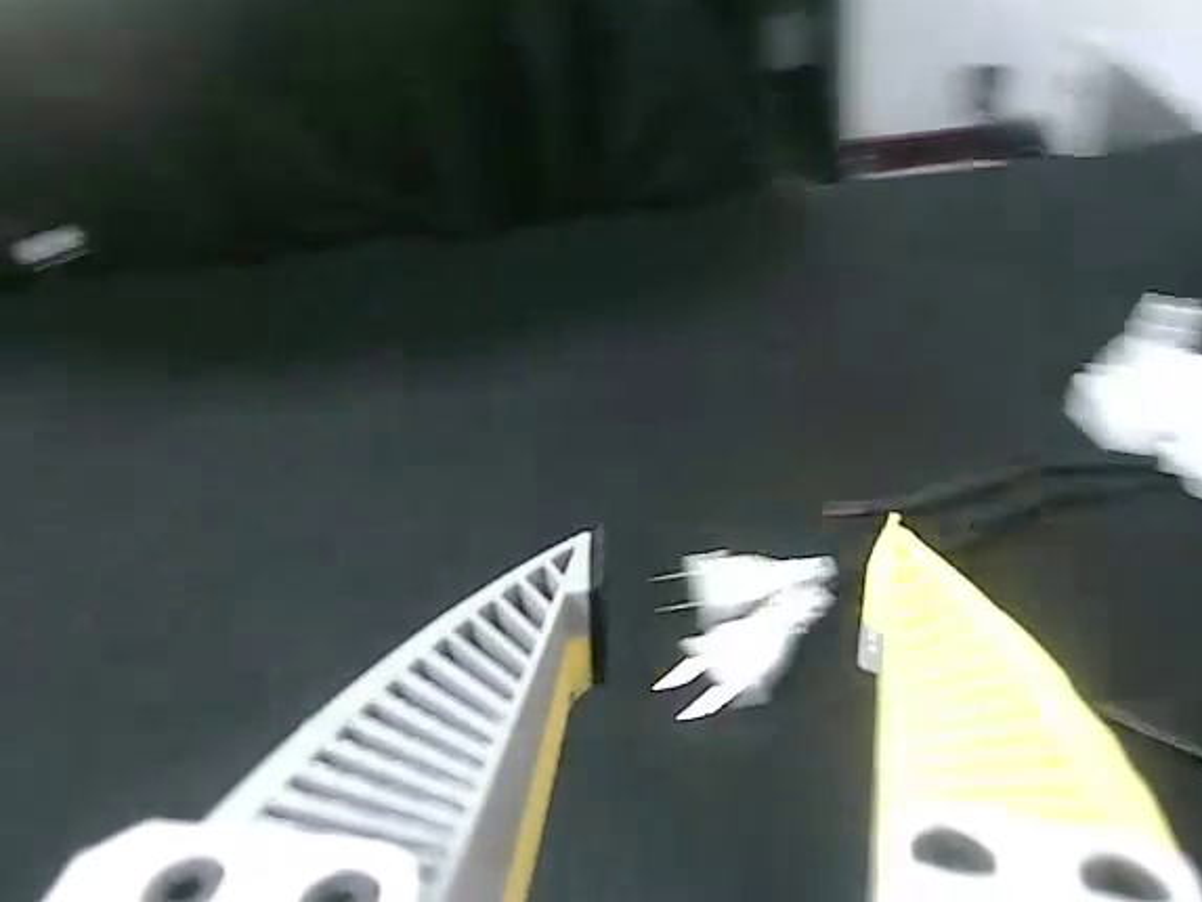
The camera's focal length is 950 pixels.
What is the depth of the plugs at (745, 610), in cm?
30.4
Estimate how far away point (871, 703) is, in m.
0.283
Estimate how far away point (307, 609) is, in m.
0.324
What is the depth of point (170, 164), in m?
0.451
